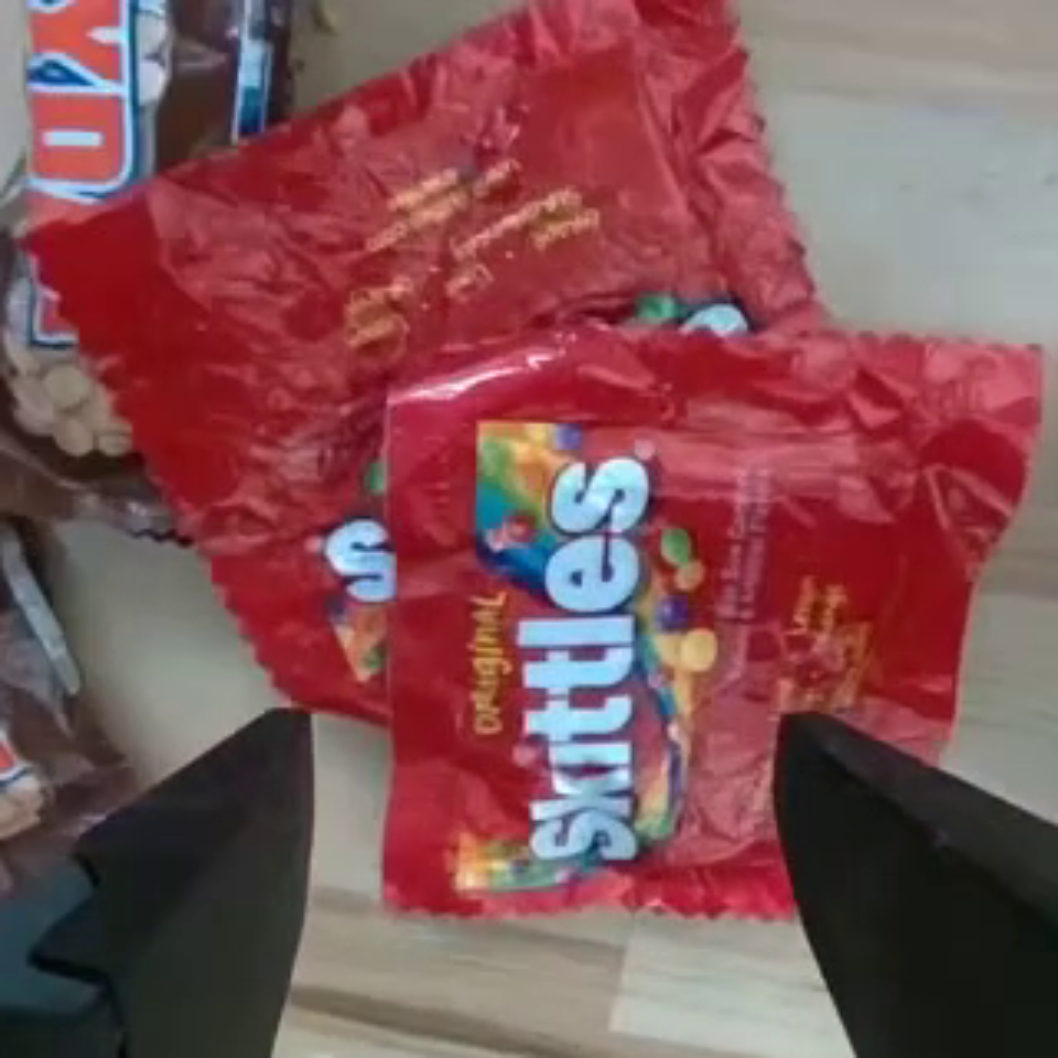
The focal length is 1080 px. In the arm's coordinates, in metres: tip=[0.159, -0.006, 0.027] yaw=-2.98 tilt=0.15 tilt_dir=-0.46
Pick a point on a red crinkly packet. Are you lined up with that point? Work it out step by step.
Red crinkly packet: pixel (699, 510)
Going straight down, the gripper lands at: (582, 692)
Offset right in the picture: about 0.014 m
Offset up in the picture: about 0.023 m
Picture right, in the arm's axes = (cos(yaw), sin(yaw)) = (cos(-2.98), sin(-2.98)) = (-0.987, -0.161)
Picture up, in the arm's axes = (-sin(yaw), cos(yaw)) = (0.161, -0.987)
Move = offset right * picture right + offset up * picture up = 0.014 * (-0.987, -0.161) + 0.023 * (0.161, -0.987) = (-0.010, -0.025) m
Goal = tip + move = (0.159, -0.006) + (-0.010, -0.025) = (0.149, -0.031) m
Length of the move = sqrt((-0.010)^2 + (-0.025)^2) = 0.027 m
Lined up (within 0.02 m)? 0.027 >= 0.02, so no
